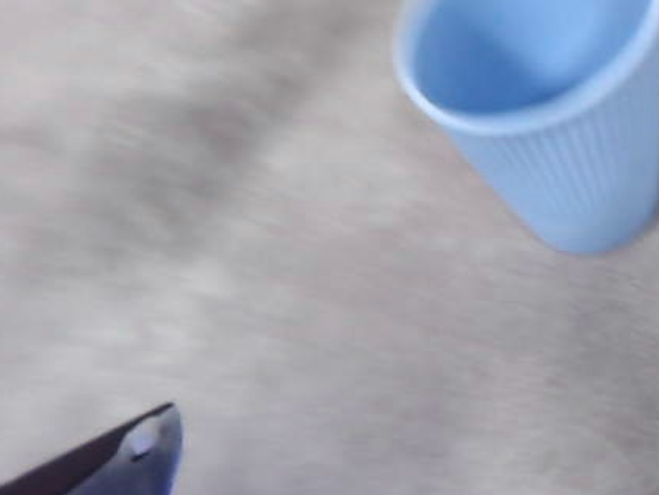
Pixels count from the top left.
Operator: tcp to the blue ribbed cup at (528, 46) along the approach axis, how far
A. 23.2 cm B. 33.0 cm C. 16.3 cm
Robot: C
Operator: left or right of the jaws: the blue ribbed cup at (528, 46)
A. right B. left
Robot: A
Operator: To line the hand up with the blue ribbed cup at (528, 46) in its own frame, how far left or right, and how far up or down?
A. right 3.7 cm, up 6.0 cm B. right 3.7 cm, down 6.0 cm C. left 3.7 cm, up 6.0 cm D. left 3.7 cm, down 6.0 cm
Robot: A
